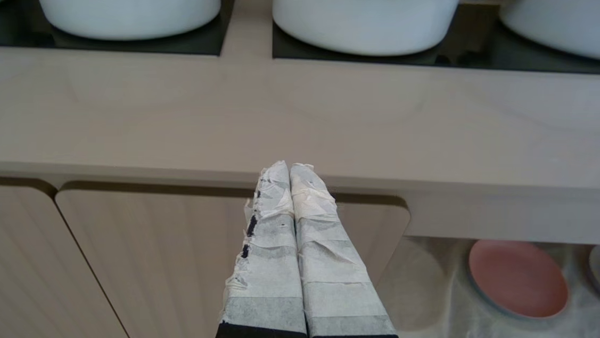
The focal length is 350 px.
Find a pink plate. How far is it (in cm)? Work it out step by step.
Position in the image: (517, 278)
Edges: (471, 277), (566, 281)
Size in the image = sqrt((566 - 471)^2 + (281 - 277)^2) = 95 px
Actual size ≈ 20.2 cm
Depth = focal length * actual size / size in the image = 350 * 20.2 / 95 = 74.4 cm
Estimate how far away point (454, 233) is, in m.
0.384
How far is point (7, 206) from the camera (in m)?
0.360
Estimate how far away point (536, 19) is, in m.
0.595
